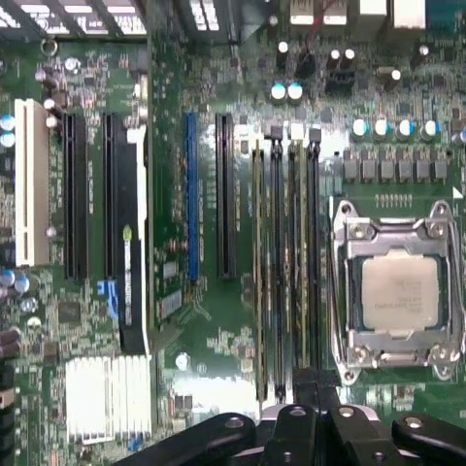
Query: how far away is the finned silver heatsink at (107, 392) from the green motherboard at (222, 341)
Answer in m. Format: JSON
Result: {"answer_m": 0.065}
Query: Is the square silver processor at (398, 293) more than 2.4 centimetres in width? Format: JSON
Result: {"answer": true}
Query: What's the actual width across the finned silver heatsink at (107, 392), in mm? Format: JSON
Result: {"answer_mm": 43}
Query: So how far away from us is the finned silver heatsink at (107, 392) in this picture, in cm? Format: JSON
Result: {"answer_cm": 20.1}
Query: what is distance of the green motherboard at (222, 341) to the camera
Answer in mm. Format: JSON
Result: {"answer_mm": 214}
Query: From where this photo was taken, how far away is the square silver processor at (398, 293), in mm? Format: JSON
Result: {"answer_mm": 213}
